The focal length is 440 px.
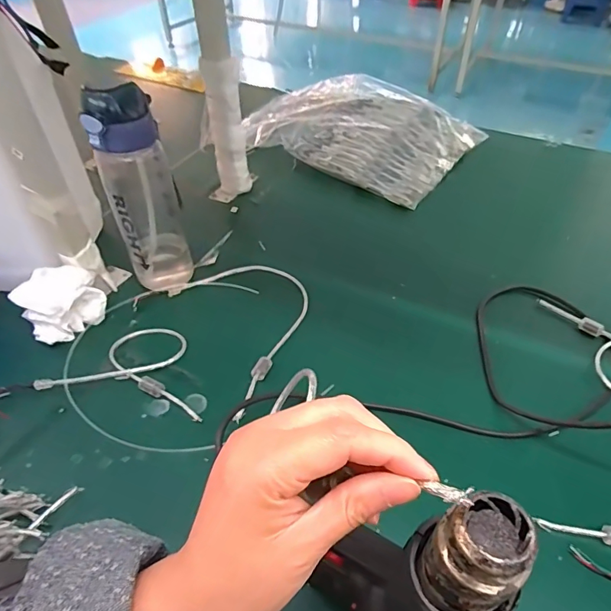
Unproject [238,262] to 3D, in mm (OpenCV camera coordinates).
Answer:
(-94, -59, 653)

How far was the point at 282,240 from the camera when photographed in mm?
688

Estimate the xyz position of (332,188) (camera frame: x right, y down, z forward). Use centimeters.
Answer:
(5.1, -20.1, 81.0)

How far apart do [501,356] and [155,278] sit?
18.86 inches

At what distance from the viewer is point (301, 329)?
23.62 inches

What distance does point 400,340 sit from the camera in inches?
24.43

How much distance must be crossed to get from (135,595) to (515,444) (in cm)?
37.6

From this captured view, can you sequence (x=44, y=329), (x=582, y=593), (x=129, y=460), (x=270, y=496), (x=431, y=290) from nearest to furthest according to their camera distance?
(x=270, y=496)
(x=582, y=593)
(x=129, y=460)
(x=44, y=329)
(x=431, y=290)

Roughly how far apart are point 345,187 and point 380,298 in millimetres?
262

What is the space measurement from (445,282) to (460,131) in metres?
0.394

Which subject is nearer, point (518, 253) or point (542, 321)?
point (542, 321)

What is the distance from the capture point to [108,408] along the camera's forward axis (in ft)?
1.513

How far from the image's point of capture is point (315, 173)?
0.842 m

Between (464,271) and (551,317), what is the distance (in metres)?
0.140

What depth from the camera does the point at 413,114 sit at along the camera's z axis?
87.6cm

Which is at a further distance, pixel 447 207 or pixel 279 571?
pixel 447 207

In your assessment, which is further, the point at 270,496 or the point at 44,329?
the point at 44,329

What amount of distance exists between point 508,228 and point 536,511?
465 mm

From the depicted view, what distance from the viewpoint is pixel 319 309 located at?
62.0 centimetres

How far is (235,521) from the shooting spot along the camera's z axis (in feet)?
0.516

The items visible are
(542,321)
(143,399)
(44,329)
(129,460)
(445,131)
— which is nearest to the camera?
(129,460)

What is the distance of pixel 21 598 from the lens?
17.9 cm

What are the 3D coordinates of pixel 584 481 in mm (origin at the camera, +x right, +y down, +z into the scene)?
(267, 168, 394)
